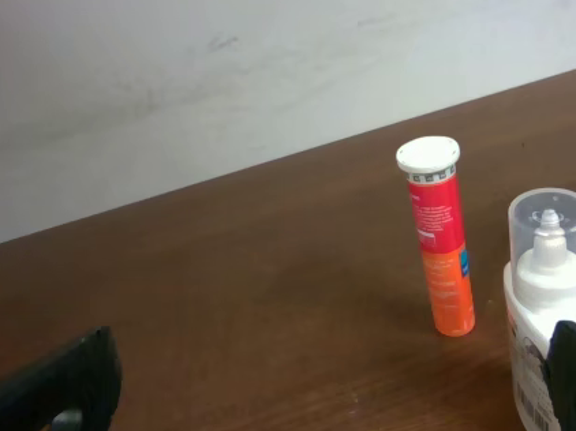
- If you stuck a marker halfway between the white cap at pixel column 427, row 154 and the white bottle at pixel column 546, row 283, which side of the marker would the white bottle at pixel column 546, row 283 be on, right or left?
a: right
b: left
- a: right
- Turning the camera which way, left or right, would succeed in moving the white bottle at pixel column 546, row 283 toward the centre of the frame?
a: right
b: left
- a: right
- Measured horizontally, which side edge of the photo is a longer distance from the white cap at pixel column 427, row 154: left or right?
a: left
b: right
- a: left
